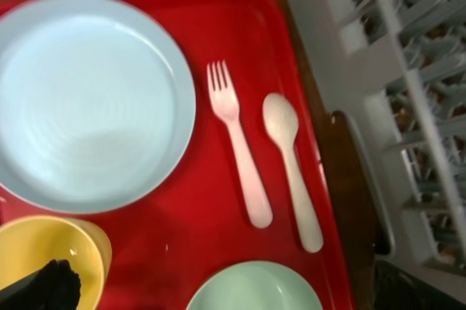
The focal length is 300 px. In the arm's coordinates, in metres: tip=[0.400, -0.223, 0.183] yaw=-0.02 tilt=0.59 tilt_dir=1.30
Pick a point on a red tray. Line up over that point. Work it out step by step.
Red tray: at (182, 233)
Spot straight below the gripper: (189, 229)
Gap right in the picture ≈ -0.006 m
Gap up in the picture ≈ -0.005 m
Picture right, in the arm's axes = (cos(yaw), sin(yaw)) = (cos(-0.02), sin(-0.02)) = (1.000, -0.020)
Picture up, in the arm's axes = (-sin(yaw), cos(yaw)) = (0.020, 1.000)
Move = gap right * picture right + gap up * picture up = -0.006 * (1.000, -0.020) + (-0.005) * (0.020, 1.000) = (-0.006, -0.005) m
New position = tip + move = (0.400, -0.223) + (-0.006, -0.005) = (0.394, -0.228) m
Length of the move = sqrt((-0.006)^2 + (-0.005)^2) = 0.008 m
Lined up before moving (within 0.02 m)? 0.008 < 0.02, so yes
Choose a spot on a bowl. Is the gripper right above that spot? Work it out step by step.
Bowl: at (35, 239)
Spot straight below the gripper: (189, 229)
Gap right in the picture ≈ -0.113 m
Gap up in the picture ≈ -0.004 m
Picture right, in the arm's axes = (cos(yaw), sin(yaw)) = (cos(-0.02), sin(-0.02)) = (1.000, -0.020)
Picture up, in the arm's axes = (-sin(yaw), cos(yaw)) = (0.020, 1.000)
Move = gap right * picture right + gap up * picture up = -0.113 * (1.000, -0.020) + (-0.004) * (0.020, 1.000) = (-0.113, -0.002) m
New position = tip + move = (0.400, -0.223) + (-0.113, -0.002) = (0.287, -0.225) m
Length of the move = sqrt((-0.113)^2 + (-0.002)^2) = 0.113 m
Lined up (within 0.02 m)? 0.113 >= 0.02, so no
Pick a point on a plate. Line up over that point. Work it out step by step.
Plate: at (77, 99)
Spot straight below the gripper: (189, 229)
Gap right in the picture ≈ -0.101 m
Gap up in the picture ≈ 0.113 m
Picture right, in the arm's axes = (cos(yaw), sin(yaw)) = (cos(-0.02), sin(-0.02)) = (1.000, -0.020)
Picture up, in the arm's axes = (-sin(yaw), cos(yaw)) = (0.020, 1.000)
Move = gap right * picture right + gap up * picture up = -0.101 * (1.000, -0.020) + 0.113 * (0.020, 1.000) = (-0.099, 0.115) m
New position = tip + move = (0.400, -0.223) + (-0.099, 0.115) = (0.301, -0.108) m
Length of the move = sqrt((-0.099)^2 + 0.115^2) = 0.152 m
Lined up before moving (within 0.02 m)? 0.152 >= 0.02, so no
